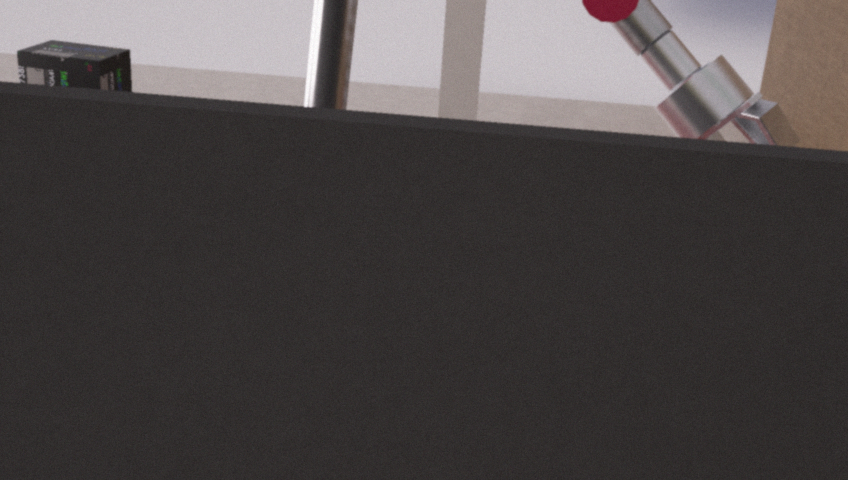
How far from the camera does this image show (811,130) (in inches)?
185.99

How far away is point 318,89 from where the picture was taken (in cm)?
104.4

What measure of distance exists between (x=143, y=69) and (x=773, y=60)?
10.964 ft

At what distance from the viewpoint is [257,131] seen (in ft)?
1.581

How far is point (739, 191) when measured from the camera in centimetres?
47.4

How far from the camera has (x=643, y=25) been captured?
3.337 feet

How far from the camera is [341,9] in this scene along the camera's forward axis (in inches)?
39.86

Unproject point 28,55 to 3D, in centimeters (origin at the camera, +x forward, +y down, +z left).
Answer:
(110.7, -19.8, 42.5)

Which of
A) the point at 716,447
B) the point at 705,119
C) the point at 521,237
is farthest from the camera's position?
the point at 705,119

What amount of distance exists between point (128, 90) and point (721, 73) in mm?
641

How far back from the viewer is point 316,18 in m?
1.021

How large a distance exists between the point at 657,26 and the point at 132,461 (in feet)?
2.250

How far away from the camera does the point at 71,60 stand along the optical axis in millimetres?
1097

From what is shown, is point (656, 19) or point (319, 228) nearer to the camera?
point (319, 228)

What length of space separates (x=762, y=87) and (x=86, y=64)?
495.8cm

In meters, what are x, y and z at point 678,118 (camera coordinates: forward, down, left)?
(1.011, -0.119, -0.250)

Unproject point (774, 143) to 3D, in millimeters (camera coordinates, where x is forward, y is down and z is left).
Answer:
(963, -90, -328)

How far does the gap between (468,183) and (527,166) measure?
1.13 inches

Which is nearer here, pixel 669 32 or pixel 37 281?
pixel 37 281

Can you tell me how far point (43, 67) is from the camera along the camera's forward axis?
1108mm

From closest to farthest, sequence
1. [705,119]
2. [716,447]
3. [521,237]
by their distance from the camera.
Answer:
[521,237] → [716,447] → [705,119]

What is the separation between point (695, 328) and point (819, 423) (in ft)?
0.273

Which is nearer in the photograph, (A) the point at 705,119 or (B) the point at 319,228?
(B) the point at 319,228
